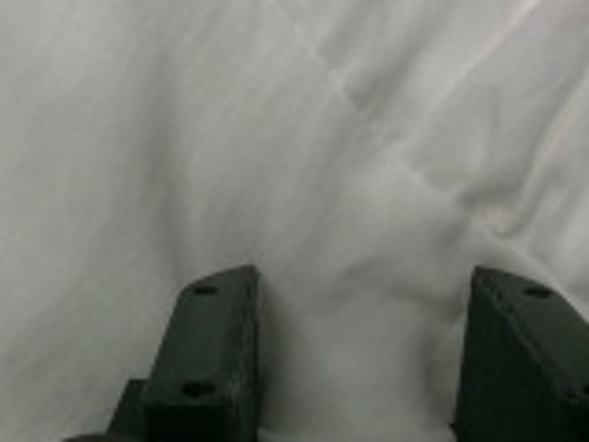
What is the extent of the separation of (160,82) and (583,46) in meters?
0.078

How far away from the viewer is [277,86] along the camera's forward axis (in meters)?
0.154

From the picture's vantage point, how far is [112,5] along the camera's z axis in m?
0.154

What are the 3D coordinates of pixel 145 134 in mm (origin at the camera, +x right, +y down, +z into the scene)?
(-27, -15, 148)

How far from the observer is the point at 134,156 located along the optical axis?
146 mm

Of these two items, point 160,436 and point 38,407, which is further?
point 38,407

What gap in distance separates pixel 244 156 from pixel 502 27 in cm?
5.4

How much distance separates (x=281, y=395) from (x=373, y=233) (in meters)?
0.033

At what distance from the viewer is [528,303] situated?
0.097 metres

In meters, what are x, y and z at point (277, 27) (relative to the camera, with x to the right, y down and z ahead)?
(-0.003, -0.037, 0.159)

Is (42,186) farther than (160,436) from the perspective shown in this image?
Yes

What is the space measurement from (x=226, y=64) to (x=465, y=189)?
51 millimetres

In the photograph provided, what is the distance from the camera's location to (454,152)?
0.147m

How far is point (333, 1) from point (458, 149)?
3.8 cm

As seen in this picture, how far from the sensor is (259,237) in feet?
0.464

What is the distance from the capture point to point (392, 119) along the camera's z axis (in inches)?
6.00

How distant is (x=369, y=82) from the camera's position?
0.508 feet

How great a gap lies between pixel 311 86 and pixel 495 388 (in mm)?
77

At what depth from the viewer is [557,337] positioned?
0.288 ft

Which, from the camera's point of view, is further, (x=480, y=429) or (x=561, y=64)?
(x=561, y=64)

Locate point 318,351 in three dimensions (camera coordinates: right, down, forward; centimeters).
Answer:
(0.4, 2.2, 13.1)
